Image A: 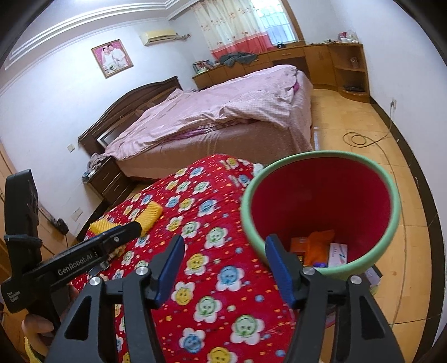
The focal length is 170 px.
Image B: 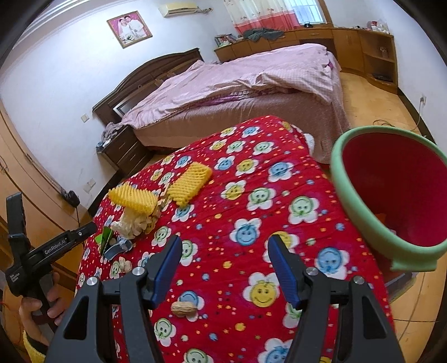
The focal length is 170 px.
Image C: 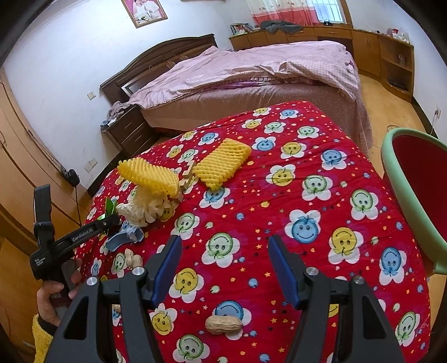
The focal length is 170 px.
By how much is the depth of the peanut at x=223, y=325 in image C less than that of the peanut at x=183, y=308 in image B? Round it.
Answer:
4 cm
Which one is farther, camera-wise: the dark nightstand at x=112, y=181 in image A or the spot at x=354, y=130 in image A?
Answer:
the dark nightstand at x=112, y=181 in image A
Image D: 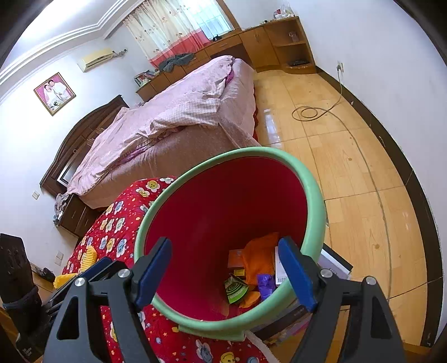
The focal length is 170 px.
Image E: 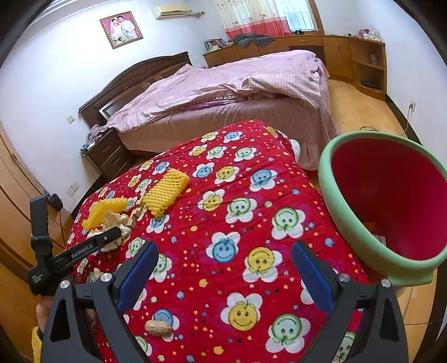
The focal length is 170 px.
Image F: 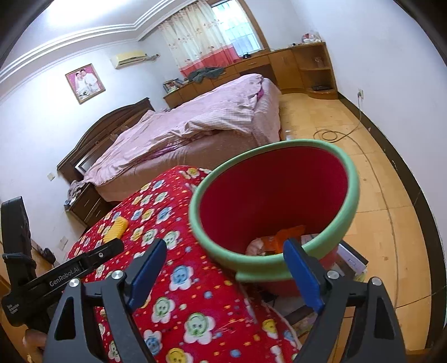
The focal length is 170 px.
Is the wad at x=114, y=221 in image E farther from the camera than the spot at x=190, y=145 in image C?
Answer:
nope
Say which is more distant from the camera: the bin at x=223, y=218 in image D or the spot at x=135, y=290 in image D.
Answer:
the bin at x=223, y=218 in image D
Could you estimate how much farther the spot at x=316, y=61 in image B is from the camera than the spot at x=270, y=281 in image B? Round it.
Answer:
57 cm
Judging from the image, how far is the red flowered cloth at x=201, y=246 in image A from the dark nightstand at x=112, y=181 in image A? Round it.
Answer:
190 cm
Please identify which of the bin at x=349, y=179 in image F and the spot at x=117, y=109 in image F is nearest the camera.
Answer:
the bin at x=349, y=179 in image F
